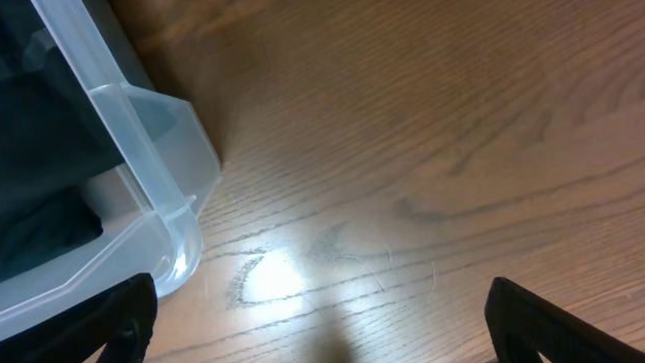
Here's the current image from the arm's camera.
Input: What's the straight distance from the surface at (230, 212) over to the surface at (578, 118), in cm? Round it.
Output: roughly 30 cm
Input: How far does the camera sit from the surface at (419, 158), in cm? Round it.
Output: roughly 28 cm
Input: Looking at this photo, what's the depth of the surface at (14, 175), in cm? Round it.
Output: roughly 19 cm
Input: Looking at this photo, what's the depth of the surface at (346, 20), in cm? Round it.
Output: roughly 25 cm
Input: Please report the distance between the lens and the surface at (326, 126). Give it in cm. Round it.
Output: roughly 27 cm
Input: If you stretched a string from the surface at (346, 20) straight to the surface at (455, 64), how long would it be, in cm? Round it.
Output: roughly 9 cm
